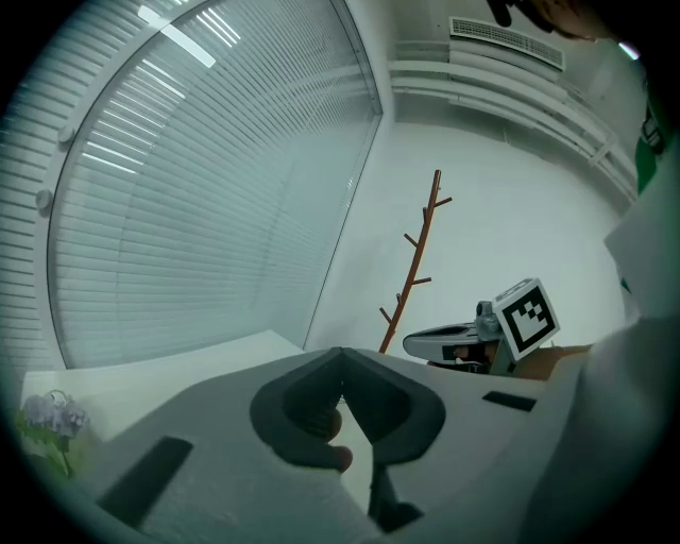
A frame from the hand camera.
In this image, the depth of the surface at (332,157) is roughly 0.682 metres.
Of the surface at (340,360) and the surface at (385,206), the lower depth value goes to the surface at (340,360).
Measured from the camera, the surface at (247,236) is 0.439 metres away.
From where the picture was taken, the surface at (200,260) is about 0.331 metres away.
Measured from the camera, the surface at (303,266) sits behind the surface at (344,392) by 0.655 metres.
